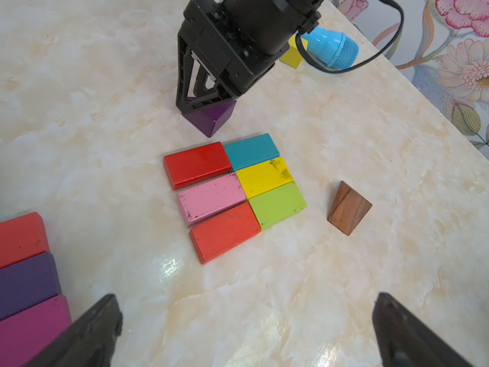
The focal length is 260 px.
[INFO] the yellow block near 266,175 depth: 27.2 centimeters
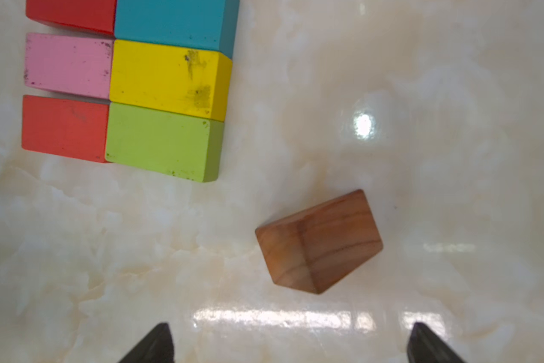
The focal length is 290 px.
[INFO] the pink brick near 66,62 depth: 15.7 centimeters
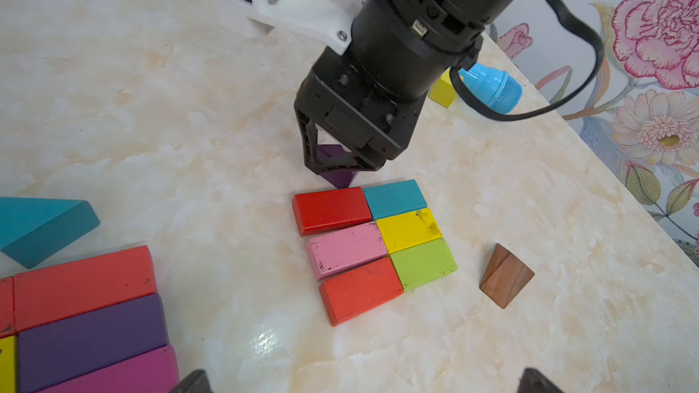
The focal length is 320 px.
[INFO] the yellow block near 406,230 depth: 27.4 centimeters
